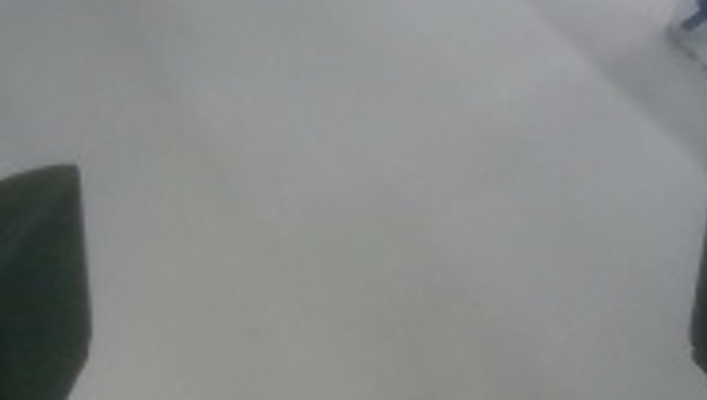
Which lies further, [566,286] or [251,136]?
[251,136]

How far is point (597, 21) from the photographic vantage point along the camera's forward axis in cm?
27.4

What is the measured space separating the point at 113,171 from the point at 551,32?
0.477 ft

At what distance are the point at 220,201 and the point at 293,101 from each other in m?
0.04

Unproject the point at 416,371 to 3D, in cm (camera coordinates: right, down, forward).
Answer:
(1.6, 4.3, 21.6)

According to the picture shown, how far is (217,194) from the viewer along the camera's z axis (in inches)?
9.55

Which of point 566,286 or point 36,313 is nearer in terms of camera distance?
point 36,313

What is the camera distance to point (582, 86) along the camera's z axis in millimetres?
261

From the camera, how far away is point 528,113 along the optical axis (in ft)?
0.84

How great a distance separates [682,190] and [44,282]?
202 millimetres

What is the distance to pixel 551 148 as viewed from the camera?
9.83 inches

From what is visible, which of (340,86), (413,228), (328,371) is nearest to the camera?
(328,371)

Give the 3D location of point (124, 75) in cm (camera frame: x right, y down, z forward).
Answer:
(-7.4, -4.0, 26.5)

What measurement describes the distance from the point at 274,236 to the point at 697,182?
122mm

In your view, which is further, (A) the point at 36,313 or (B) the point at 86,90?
(B) the point at 86,90

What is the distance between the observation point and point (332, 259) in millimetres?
231

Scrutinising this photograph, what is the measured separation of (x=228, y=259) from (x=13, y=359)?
155 mm

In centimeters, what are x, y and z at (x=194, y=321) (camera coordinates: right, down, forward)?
(-4.3, 3.2, 22.3)

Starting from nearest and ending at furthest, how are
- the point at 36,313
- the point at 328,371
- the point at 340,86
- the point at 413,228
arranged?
the point at 36,313 → the point at 328,371 → the point at 413,228 → the point at 340,86

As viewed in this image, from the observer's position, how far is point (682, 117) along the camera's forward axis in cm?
25.5

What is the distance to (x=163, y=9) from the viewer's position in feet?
0.92

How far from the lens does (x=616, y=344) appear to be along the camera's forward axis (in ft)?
0.72

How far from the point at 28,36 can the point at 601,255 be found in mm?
194
